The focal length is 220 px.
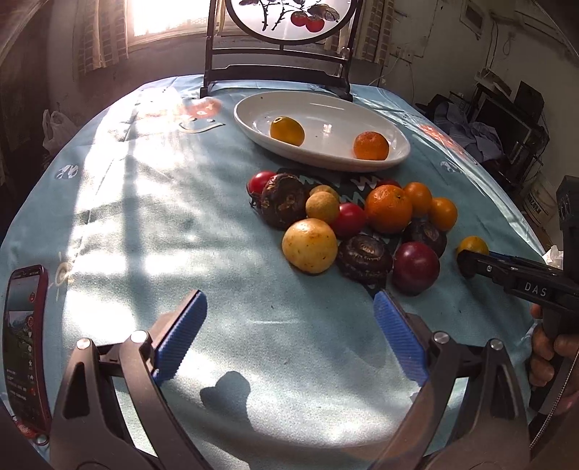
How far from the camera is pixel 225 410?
0.292 feet

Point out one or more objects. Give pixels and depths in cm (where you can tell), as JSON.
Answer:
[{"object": "red case", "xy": [38, 346]}, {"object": "light blue cloth", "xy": [144, 217], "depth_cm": 16.8}, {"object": "big tangerine", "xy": [387, 208], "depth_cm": 17.4}, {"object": "yellow fruit", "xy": [310, 244], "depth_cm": 14.1}, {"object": "dark-framed round screen", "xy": [278, 54], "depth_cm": 40.8}, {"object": "white oval dish", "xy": [361, 162], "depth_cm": 20.5}]

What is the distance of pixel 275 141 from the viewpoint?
20.8 centimetres

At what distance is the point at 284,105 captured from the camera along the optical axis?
1.138ft

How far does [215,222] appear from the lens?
0.177 m

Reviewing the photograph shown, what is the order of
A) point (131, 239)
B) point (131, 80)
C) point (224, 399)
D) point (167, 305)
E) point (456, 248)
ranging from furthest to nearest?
point (131, 80) > point (456, 248) > point (131, 239) > point (167, 305) > point (224, 399)

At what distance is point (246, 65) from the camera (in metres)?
0.421

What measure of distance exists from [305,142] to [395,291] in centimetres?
20.9

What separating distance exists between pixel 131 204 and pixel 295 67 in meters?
0.494

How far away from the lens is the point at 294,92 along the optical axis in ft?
1.173

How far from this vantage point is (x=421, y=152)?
32.4 centimetres

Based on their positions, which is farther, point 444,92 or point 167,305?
point 444,92

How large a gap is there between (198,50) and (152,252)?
112.9cm

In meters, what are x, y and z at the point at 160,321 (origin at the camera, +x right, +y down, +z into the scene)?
(-0.053, 0.038, 0.076)

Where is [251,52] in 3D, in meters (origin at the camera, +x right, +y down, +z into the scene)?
(-0.089, -0.412, 0.392)

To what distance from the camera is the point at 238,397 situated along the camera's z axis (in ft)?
0.314

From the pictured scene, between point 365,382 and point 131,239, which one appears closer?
point 365,382

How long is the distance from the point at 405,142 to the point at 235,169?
0.239 metres
